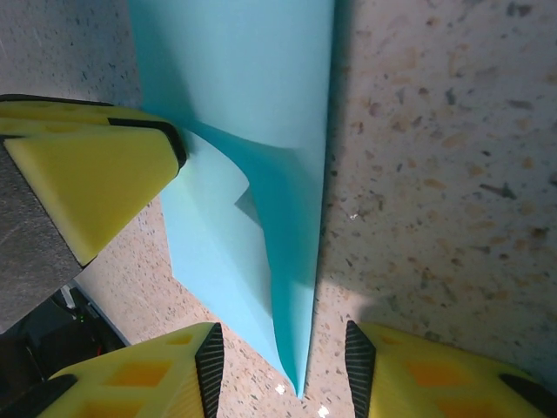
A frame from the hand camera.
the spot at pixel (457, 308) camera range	71 mm
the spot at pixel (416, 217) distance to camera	70 mm
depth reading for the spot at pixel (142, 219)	192 mm
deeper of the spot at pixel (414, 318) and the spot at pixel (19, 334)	The spot at pixel (19, 334)
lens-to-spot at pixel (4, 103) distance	118 mm
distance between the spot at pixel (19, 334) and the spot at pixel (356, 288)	485 mm
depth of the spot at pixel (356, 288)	90 mm
